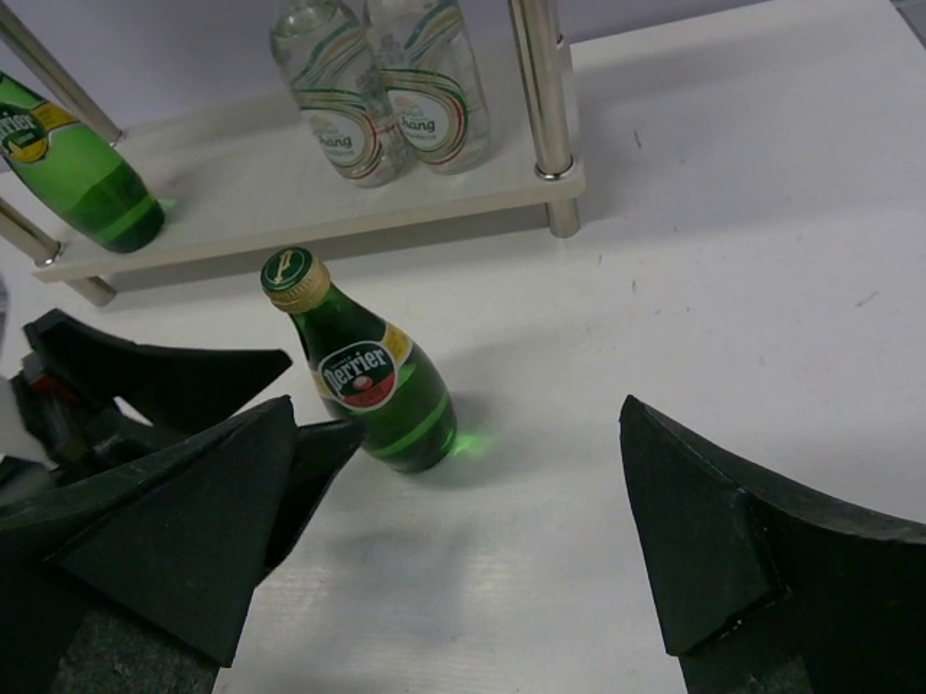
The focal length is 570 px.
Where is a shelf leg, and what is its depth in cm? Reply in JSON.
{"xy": [541, 64], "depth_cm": 33.4}
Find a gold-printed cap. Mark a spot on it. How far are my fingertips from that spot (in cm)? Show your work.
Where the fingertips would meet: at (454, 415), depth ≈ 14.9 cm
Gold-printed cap: at (294, 275), depth ≈ 24.5 cm
Ahead = object depth − fingertip depth = 24.5 − 14.9 = 9.6 cm
Right of the fingertips ≈ -7.2 cm
Down from the fingertips ≈ -4.8 cm
Distance = √(ahead² + right² + down²) = √(9.6² + (-7.2)² + (-4.8)²) = 12.9 cm
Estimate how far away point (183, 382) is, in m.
0.303
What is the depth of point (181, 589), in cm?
9.4
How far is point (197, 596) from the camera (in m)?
0.099
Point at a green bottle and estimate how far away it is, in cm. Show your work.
Pixel: (374, 376)
Edges: (320, 393), (391, 325)
Size in pixels = √((391 − 320)² + (393 − 325)²) = 98 px
Actual size ≈ 5.1 cm
Distance from the camera = focal length × actual size ÷ size in pixels = 570 × 5.1 ÷ 98 = 29.7 cm
